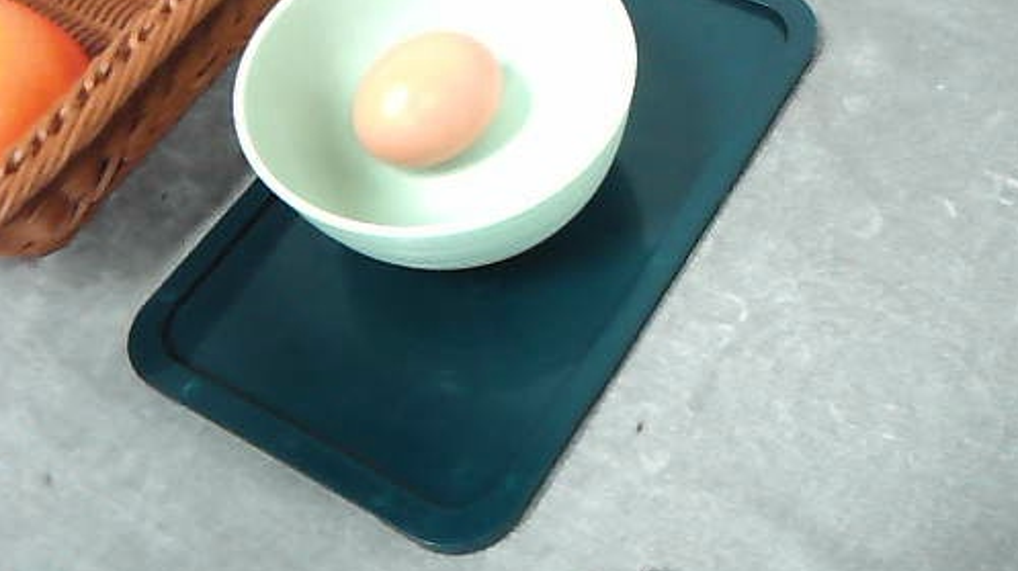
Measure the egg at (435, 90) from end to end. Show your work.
Physical size ~ 5.5 cm
Endpoints: (373, 153), (480, 45)
Size in pixels = sqrt((480 - 373)**2 + (153 - 45)**2) = 152 px
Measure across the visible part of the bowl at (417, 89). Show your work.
Physical size ~ 12.8 cm
Endpoints: (243, 55), (621, 130)
Size in pixels = sqrt((621 - 243)**2 + (130 - 55)**2) = 385 px
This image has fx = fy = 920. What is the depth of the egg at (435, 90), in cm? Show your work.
Distance = focal length * physical size / size in pixels = 920 * 5.5 / 152 = 33.3 cm
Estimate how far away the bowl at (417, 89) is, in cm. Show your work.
Distance = focal length * physical size / size in pixels = 920 * 12.8 / 385 = 30.6 cm
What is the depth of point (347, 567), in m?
0.30
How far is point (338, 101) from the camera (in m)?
0.34
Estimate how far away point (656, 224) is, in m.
0.35
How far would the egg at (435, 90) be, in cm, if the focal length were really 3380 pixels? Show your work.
Distance = focal length * physical size / size in pixels = 3380 * 5.5 / 152 = 122.3 cm
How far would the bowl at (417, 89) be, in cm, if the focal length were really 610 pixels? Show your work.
Distance = focal length * physical size / size in pixels = 610 * 12.8 / 385 = 20.3 cm
